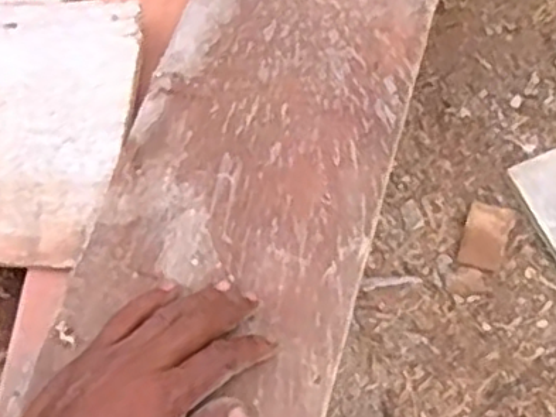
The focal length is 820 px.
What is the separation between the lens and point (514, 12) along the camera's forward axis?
0.81 meters

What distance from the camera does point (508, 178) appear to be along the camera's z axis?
2.442 feet

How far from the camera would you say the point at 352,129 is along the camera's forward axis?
1.881ft

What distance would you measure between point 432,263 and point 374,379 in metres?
0.11

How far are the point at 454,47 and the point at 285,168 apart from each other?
313 mm

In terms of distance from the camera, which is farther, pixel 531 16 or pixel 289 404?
pixel 531 16

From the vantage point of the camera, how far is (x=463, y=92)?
776mm

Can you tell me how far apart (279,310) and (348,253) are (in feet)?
0.20

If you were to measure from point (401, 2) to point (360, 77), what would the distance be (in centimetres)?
7.5

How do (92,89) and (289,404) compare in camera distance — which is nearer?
(289,404)

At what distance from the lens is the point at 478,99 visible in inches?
30.54

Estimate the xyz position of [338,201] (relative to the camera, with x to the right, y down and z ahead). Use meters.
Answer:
(0.041, -0.005, 0.550)

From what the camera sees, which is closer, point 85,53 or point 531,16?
point 85,53

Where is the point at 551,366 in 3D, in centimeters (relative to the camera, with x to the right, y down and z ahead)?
(22.7, 13.2, 69.0)

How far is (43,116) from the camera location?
59.1cm

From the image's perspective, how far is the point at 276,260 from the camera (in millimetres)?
532

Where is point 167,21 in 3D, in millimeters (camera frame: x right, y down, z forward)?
(-84, -142, 621)

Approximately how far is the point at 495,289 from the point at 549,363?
7.5 cm

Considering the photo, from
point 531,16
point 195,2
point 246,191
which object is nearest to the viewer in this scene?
point 246,191

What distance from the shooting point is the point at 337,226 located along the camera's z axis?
0.54 m

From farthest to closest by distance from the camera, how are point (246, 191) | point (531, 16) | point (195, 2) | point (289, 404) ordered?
point (531, 16)
point (195, 2)
point (246, 191)
point (289, 404)

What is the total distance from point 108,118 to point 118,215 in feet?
0.27

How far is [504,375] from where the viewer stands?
68.8 centimetres
